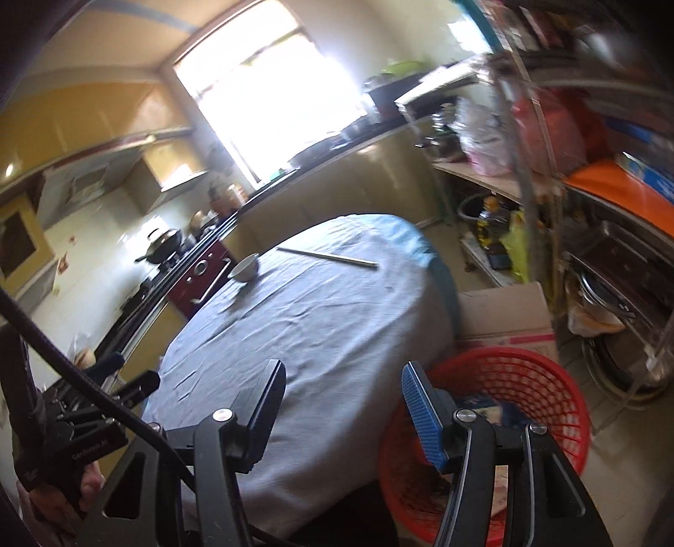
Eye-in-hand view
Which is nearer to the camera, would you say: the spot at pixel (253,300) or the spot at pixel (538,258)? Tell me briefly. The spot at pixel (538,258) is the nearer one.
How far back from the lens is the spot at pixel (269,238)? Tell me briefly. About 1.80 m.
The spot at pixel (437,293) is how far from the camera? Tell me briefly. Roughly 0.34 m from the viewpoint.
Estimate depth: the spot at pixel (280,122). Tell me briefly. I'd estimate 1.84 m.
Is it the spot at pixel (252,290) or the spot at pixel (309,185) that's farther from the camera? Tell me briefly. Farther: the spot at pixel (309,185)
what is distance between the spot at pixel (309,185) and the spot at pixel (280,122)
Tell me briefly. approx 0.89 m
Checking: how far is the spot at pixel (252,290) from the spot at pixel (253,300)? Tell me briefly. Estimated: 0.07 m.
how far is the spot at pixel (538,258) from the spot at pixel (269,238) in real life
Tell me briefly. 1.68 m or so.
